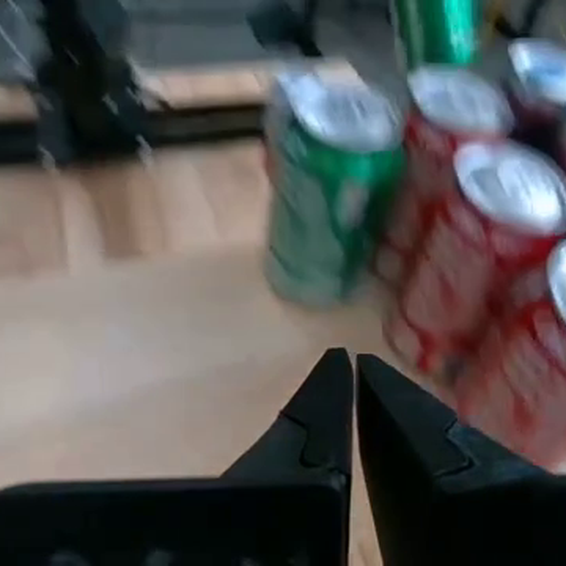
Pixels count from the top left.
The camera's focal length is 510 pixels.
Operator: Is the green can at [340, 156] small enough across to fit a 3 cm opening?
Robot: No
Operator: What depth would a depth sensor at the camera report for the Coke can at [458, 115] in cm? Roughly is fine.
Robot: 26 cm
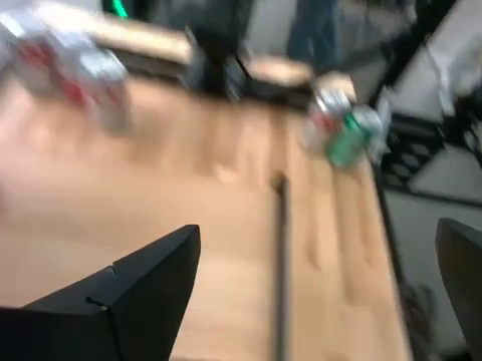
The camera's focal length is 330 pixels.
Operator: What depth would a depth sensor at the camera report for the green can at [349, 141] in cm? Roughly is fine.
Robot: 61 cm
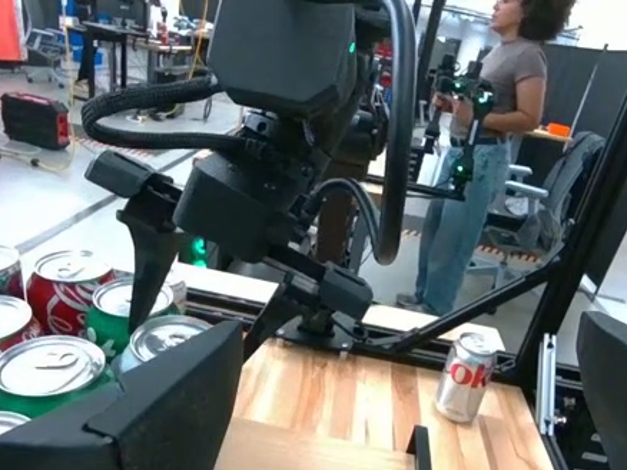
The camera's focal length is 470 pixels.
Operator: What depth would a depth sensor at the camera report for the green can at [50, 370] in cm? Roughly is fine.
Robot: 26 cm
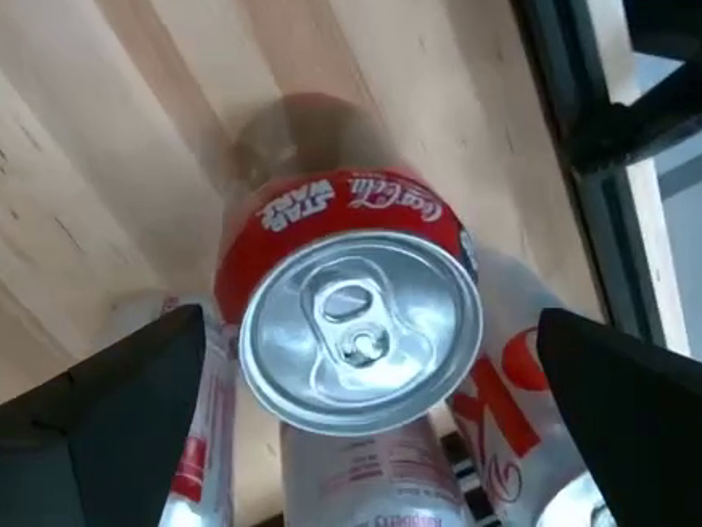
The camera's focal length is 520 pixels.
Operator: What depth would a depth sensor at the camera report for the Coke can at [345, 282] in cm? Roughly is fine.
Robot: 12 cm
